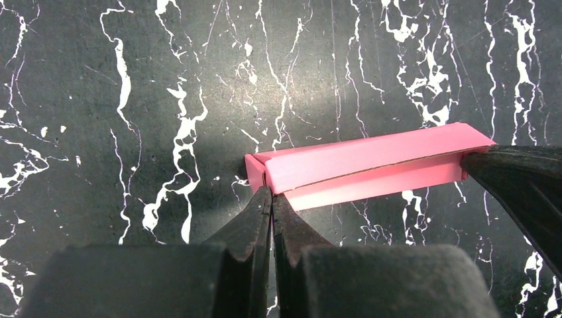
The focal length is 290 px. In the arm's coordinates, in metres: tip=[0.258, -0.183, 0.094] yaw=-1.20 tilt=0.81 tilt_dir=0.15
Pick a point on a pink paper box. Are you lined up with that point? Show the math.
Pink paper box: at (331, 173)
Spot straight below the gripper: (250, 175)
Error right in the picture ≈ 0.028 m
Error up in the picture ≈ 0.013 m
Picture right, in the arm's axes = (cos(yaw), sin(yaw)) = (cos(-1.20), sin(-1.20)) = (0.362, -0.932)
Picture up, in the arm's axes = (-sin(yaw), cos(yaw)) = (0.932, 0.362)
Move = error right × picture right + error up × picture up = 0.028 × (0.362, -0.932) + 0.013 × (0.932, 0.362) = (0.022, -0.021) m
Goal = tip + move = (0.258, -0.183) + (0.022, -0.021) = (0.280, -0.204) m
Distance to move = √(0.022² + (-0.021)²) = 0.030 m
Lined up (within 0.02 m)? 0.030 ≥ 0.02, so no
